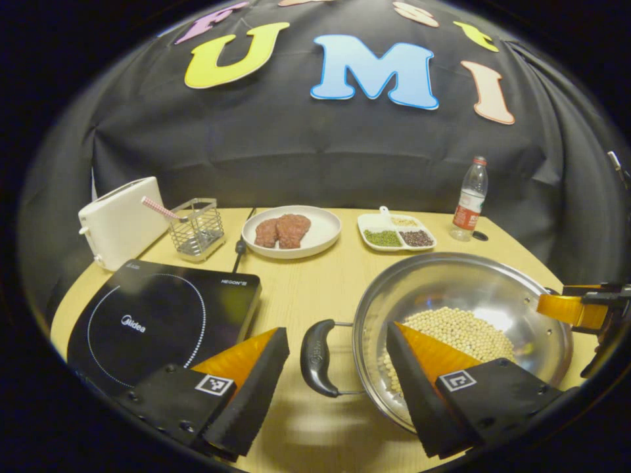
[INFO] closer to camera (the steel pot at pixel (449, 282) vs the black induction cooktop at pixel (160, 318)): the black induction cooktop
[INFO] the surface at (482, 234) depth from viewpoint: 461 mm
[INFO] Euclidean distance the surface at (266, 240) to the steel pot at pixel (449, 282): 352 mm
[INFO] the surface at (265, 134) ↔ the black induction cooktop at pixel (160, 318) distance: 543 mm
[INFO] the surface at (265, 134) depth (from camera): 509 mm
[INFO] the surface at (266, 240) z distance from camera: 432 mm
